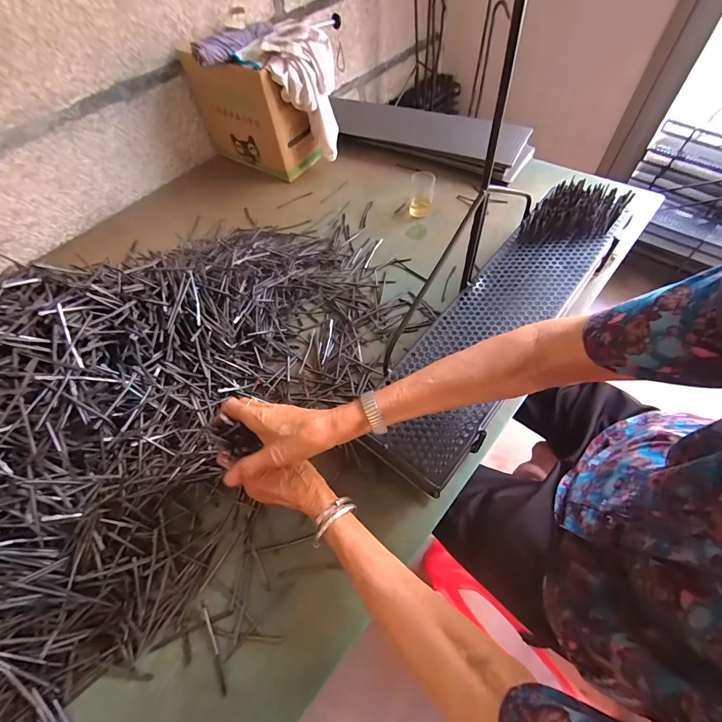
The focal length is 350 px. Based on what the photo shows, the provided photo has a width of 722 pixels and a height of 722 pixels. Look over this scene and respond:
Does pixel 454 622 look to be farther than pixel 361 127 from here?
No

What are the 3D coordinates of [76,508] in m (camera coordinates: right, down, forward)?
(-0.353, 0.184, 0.433)

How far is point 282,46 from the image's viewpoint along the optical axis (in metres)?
0.721

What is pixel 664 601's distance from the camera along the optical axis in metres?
0.259

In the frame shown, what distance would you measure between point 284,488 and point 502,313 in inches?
15.79

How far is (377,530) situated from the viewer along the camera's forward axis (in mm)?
466

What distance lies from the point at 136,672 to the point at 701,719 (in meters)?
0.517

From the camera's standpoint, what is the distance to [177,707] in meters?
0.381

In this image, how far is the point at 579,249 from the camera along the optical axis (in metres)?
0.584

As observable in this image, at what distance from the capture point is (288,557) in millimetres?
454

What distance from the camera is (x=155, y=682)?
396 millimetres

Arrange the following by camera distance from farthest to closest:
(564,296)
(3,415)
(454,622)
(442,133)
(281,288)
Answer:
(442,133) → (281,288) → (564,296) → (3,415) → (454,622)

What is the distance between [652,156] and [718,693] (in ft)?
6.078

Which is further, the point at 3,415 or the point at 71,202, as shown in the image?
the point at 71,202

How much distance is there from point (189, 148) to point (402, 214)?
2.182 feet

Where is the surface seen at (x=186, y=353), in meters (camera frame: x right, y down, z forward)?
(-0.272, -0.012, 0.545)

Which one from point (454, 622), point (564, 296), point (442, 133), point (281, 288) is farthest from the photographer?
point (442, 133)

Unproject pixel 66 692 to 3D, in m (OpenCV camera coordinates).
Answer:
(-0.329, 0.371, 0.390)

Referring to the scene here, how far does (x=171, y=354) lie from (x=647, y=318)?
1.908ft

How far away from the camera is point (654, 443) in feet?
1.386

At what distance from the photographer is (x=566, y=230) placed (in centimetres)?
59.0

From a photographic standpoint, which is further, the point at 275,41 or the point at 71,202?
the point at 71,202

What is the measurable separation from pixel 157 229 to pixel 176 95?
350 mm
